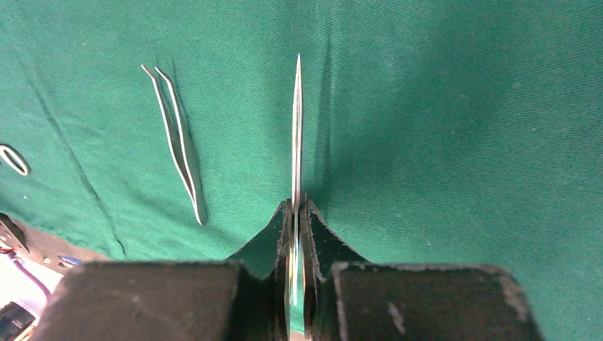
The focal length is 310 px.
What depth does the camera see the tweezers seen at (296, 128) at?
0.126 m
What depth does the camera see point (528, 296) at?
0.132 m
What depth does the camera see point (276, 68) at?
0.116 m
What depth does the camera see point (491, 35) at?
0.085 m
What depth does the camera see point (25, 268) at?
0.428 m
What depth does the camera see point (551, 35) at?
0.080 m
